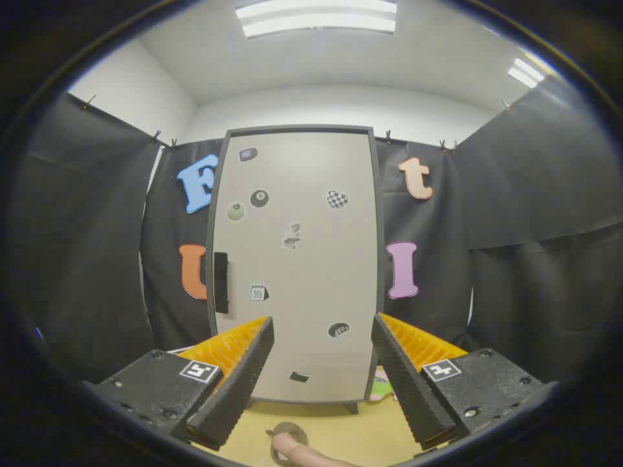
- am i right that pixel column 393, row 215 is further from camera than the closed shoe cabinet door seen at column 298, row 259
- Yep
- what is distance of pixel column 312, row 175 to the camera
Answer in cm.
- Maybe 50.2 centimetres.
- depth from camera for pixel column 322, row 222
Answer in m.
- Somewhere near 0.478 metres.
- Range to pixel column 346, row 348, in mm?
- The camera is 414 millimetres from pixel column 346, row 348.
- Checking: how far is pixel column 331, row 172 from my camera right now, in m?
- Pixel column 331, row 172 sits about 0.500 metres away.
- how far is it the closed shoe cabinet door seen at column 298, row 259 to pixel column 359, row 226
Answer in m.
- approx 0.165 metres
